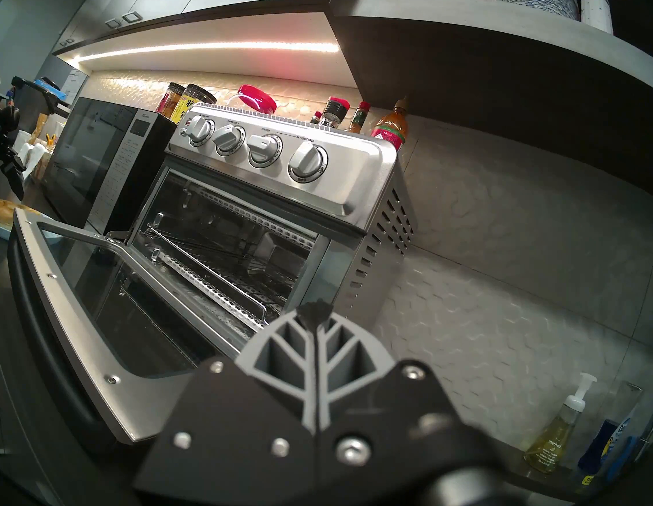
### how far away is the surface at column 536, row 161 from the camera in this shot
Approximately 56.7 cm.

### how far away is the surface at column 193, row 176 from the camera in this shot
Approximately 42.5 cm.

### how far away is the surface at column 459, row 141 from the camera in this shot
Approximately 63.6 cm.

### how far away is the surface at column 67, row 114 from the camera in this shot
Approximately 136.2 cm.

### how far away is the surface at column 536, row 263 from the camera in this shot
Approximately 54.7 cm.

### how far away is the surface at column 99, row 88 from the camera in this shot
Approximately 149.9 cm.

